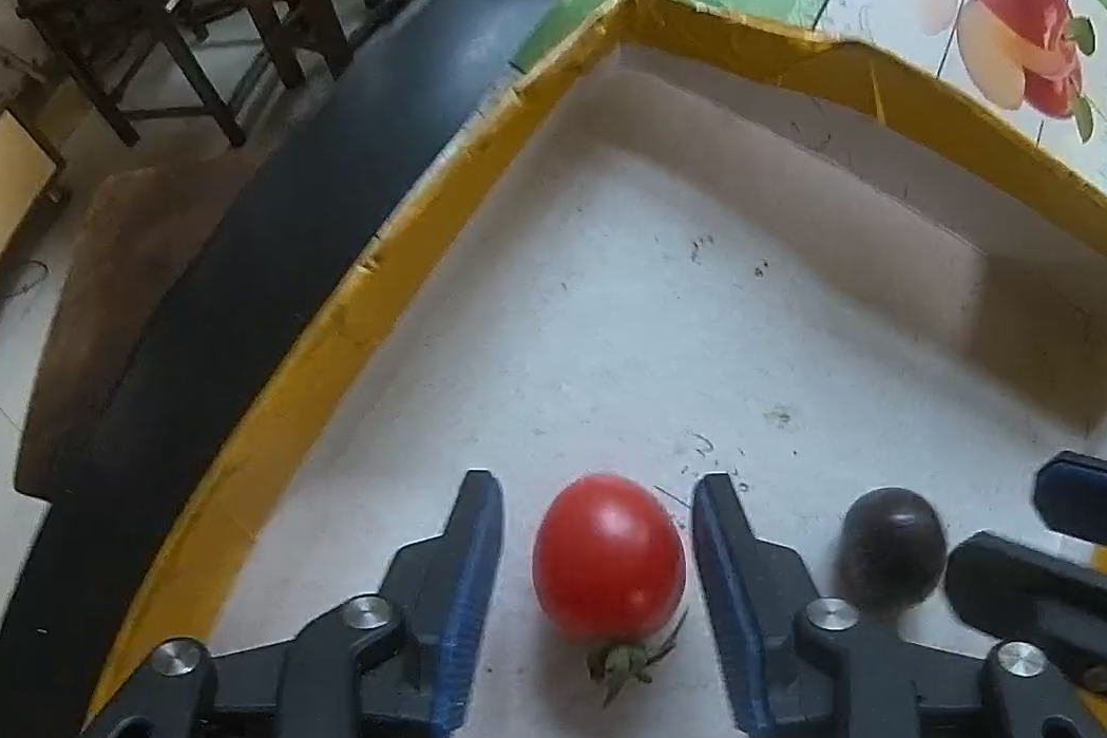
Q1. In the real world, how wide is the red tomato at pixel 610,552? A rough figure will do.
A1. Something like 27 mm.

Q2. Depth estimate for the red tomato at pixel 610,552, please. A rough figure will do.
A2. Somewhere near 108 mm.

